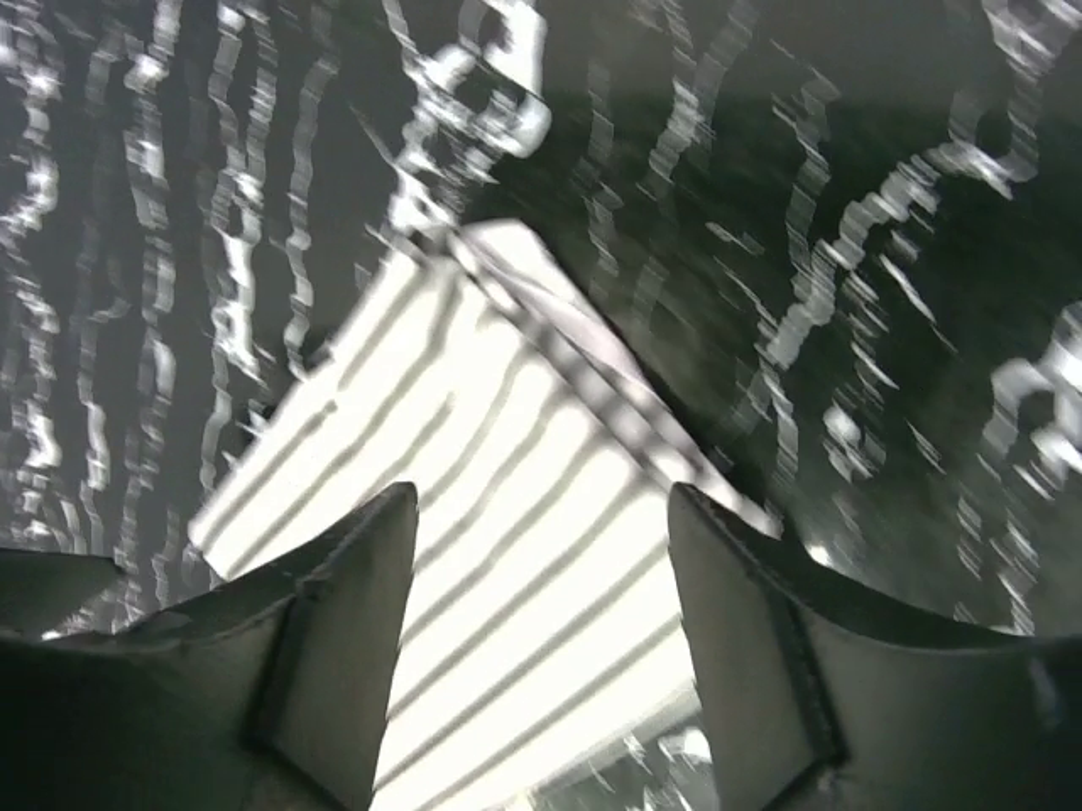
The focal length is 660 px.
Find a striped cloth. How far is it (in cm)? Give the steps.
Position in the image: (475, 384)
Opposite edges: (321, 363), (627, 733)
Size in pixels = √((627 − 321)² + (733 − 363)²) = 480 px
Real size ≈ 17.8 cm
Depth = focal length × real size / size in pixels = 660 × 17.8 / 480 = 24.5 cm
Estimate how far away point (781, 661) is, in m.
0.08
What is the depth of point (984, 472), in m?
0.19
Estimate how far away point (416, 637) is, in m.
0.26
